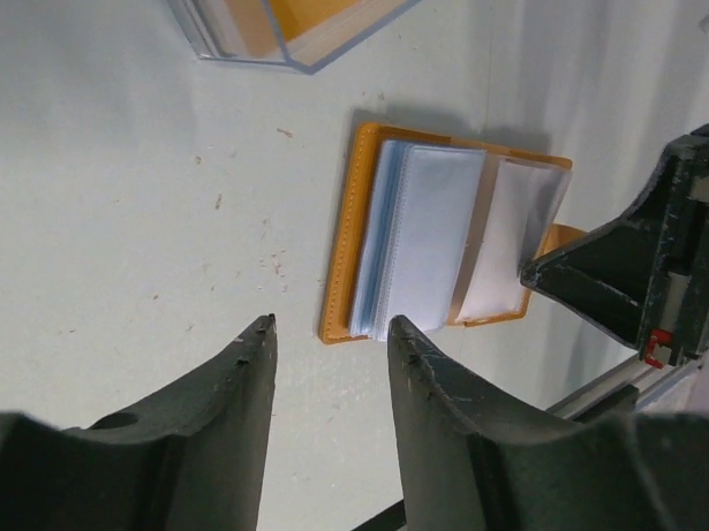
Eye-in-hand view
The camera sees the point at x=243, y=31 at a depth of 12.8 centimetres.
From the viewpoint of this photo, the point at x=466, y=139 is 25.1 centimetres away.
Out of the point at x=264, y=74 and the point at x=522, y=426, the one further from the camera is the point at x=264, y=74.
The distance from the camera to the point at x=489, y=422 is 7.4 centimetres.
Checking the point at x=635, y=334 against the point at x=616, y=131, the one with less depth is the point at x=635, y=334.
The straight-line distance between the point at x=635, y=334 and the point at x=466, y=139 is 12.8 centimetres.
